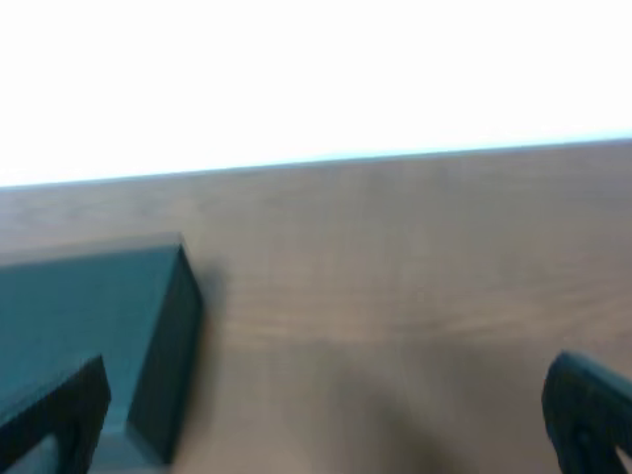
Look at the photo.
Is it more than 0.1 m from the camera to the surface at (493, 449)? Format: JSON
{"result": true}

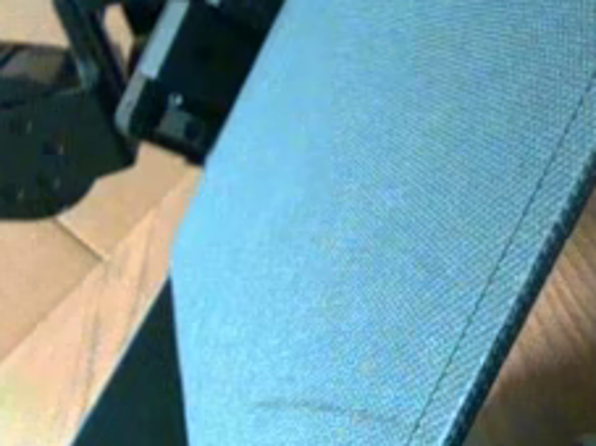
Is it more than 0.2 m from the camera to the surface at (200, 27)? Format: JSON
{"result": true}

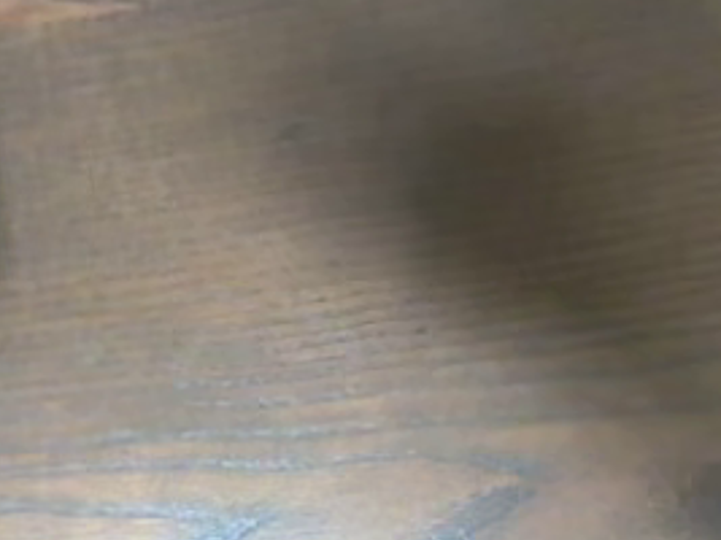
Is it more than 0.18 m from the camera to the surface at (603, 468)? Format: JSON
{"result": true}

